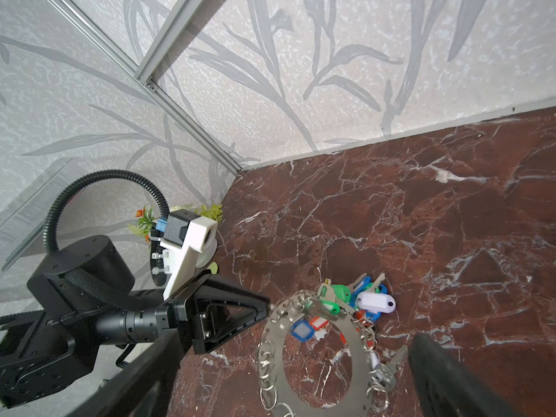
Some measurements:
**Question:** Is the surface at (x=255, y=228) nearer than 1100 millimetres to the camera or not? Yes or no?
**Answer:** yes

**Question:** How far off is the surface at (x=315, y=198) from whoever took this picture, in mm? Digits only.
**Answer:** 521

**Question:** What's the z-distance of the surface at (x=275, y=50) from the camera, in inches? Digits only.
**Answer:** 18.8

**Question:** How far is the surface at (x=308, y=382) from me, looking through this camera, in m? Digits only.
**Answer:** 0.318

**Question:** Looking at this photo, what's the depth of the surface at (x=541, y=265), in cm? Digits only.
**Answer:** 22.7

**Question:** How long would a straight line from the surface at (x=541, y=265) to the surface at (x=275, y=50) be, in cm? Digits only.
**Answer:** 51.6

